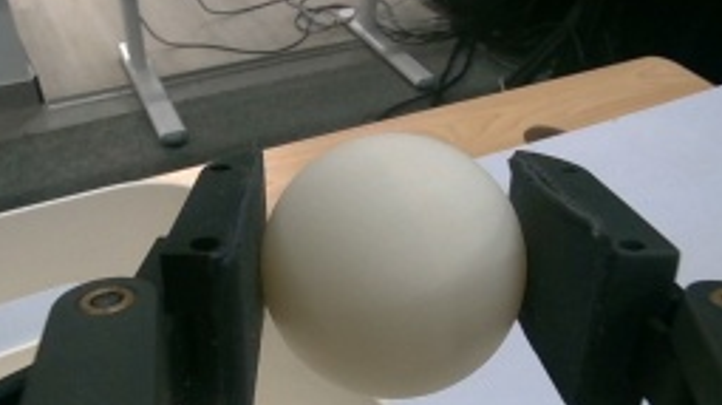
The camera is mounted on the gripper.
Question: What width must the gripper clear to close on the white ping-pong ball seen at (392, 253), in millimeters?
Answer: That'd be about 45 millimeters.

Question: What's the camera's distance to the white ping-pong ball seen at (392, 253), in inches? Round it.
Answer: Its depth is about 4 inches.

